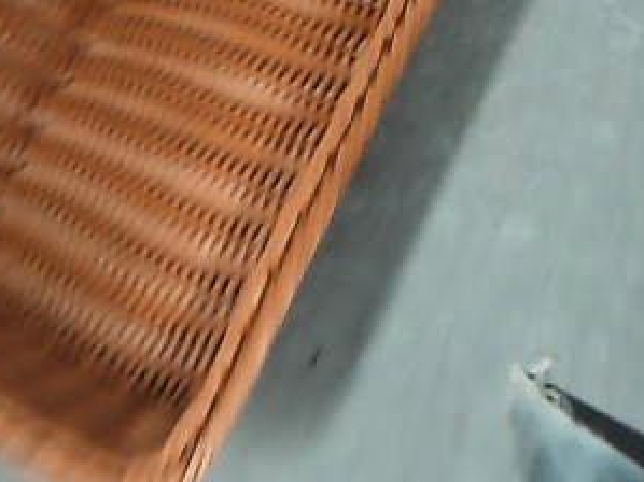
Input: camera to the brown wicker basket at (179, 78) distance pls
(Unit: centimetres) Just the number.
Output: 41
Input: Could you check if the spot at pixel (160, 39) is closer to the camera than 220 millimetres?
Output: Nope.
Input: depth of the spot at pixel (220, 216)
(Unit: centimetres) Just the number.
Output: 38
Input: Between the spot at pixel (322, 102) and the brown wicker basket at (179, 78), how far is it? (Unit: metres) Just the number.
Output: 0.07
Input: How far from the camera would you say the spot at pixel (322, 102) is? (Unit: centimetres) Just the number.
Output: 39
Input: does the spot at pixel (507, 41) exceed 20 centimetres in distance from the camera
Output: Yep.
